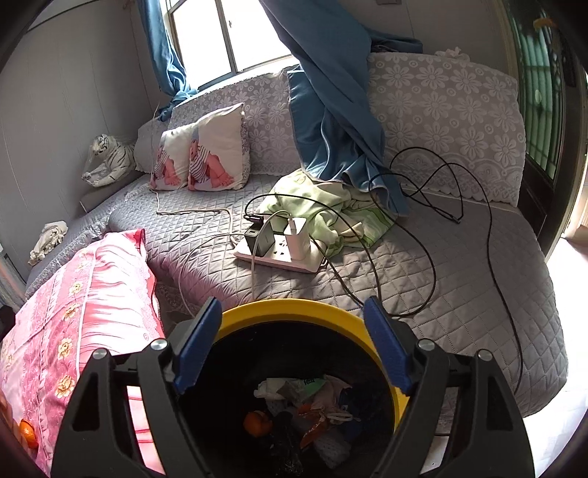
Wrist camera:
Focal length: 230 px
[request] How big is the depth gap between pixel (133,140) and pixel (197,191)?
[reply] Estimated 814 millimetres.
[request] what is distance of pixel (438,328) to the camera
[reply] The camera is 276 millimetres from pixel (438,328).
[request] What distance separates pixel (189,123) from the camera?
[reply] Roughly 1163 millimetres from the viewpoint.
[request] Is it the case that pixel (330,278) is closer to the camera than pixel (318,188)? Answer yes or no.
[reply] yes
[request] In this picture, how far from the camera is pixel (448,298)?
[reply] About 313 millimetres.
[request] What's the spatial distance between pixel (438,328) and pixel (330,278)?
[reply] roughly 211 millimetres
